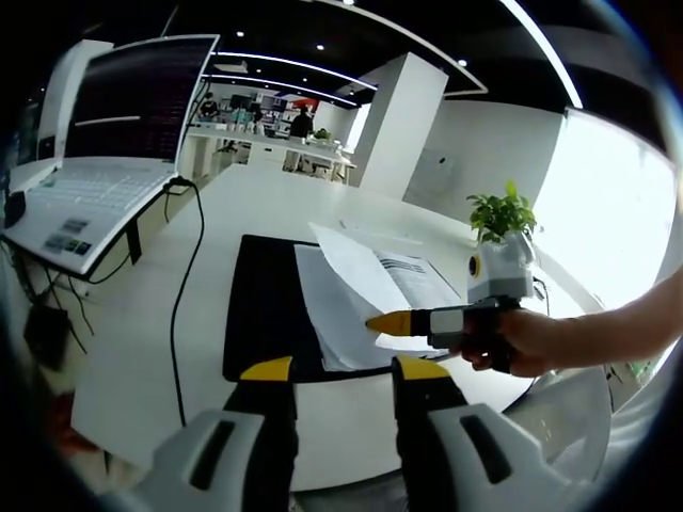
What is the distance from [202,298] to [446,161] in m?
3.612

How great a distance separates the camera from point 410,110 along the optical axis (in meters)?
2.465

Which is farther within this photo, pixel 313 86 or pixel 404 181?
pixel 313 86

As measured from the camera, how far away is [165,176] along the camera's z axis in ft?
0.789

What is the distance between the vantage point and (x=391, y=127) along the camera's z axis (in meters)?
2.566

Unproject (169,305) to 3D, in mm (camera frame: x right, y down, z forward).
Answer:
(-234, 66, 227)

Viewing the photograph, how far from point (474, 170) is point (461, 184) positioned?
0.983ft

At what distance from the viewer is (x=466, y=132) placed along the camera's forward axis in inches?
109.29

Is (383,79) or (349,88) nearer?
(383,79)

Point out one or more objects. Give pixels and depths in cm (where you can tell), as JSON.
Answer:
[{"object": "page", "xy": [347, 282]}, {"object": "folder", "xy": [261, 304], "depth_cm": 29.6}]

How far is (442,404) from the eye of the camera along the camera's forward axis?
0.202 ft

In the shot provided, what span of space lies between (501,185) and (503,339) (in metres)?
2.977

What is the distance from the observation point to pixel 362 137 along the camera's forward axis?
2979 millimetres

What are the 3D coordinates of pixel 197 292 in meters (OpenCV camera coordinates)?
(-0.208, 0.052, 0.267)

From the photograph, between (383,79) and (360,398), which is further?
(383,79)

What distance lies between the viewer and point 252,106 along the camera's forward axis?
167.40 inches

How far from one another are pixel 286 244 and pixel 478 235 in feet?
2.767

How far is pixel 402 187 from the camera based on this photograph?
3131mm
